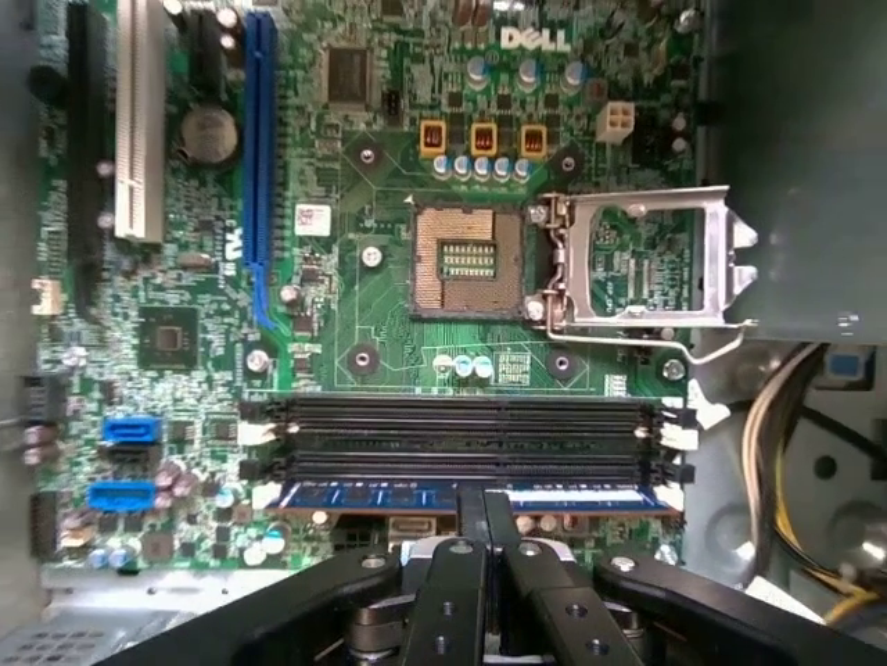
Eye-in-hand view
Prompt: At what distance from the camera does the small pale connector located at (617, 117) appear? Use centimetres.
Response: 19.4 centimetres.

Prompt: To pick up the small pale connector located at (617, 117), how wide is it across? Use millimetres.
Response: 13 millimetres.

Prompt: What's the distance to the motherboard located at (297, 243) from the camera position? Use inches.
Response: 8.0 inches.

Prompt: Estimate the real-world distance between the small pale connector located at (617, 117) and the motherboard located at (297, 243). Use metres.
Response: 0.125 metres.

